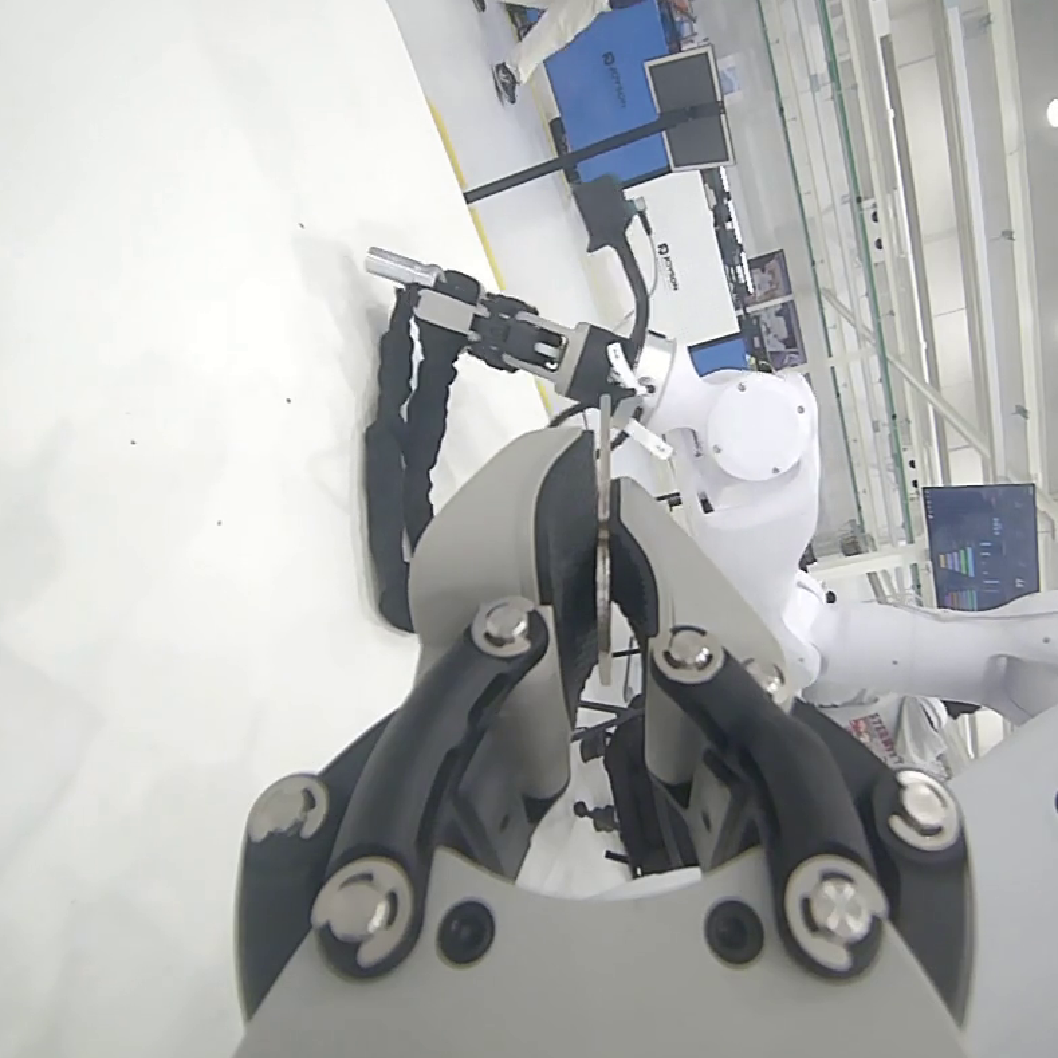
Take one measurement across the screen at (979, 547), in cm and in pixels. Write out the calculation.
Real size ≈ 63.9 cm
Edge pixels: (928, 549), (1039, 545)
Size in pixels = sqrt((1039 - 928)^2 + (549 - 545)^2) = 111 px
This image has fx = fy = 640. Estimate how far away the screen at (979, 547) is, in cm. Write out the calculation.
Distance = focal length * real size / size in pixels = 640 * 63.9 / 111 = 368.4 cm
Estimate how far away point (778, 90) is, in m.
5.054
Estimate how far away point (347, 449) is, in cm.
41.3
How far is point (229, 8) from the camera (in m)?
0.391
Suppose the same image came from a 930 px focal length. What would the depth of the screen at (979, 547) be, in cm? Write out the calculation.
Distance = focal length * real size / size in pixels = 930 * 63.9 / 111 = 535.4 cm
